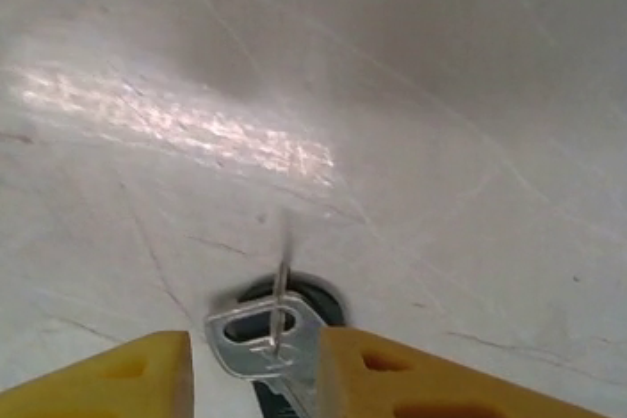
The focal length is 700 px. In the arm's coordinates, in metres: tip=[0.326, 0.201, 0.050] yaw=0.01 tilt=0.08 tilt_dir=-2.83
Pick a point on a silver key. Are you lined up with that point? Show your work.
Silver key: at (273, 331)
Spot straight below the gripper: (267, 203)
Gap right in the image ≈ 0.002 m
Gap up in the image ≈ -0.031 m
Image right, in the arm's axes = (cos(yaw), sin(yaw)) = (cos(0.01), sin(0.01)) = (1.000, 0.010)
Image up, in the arm's axes = (-sin(yaw), cos(yaw)) = (-0.010, 1.000)
Move = gap right · image right + gap up · image up = 0.002 · (1.000, 0.010) + (-0.031) · (-0.010, 1.000) = (0.002, -0.031) m
New position = tip + move = (0.326, 0.201) + (0.002, -0.031) = (0.328, 0.170) m
Distance to move = √(0.002² + (-0.031)²) = 0.031 m
Lined up (within 0.02 m)? 0.031 ≥ 0.02, so no
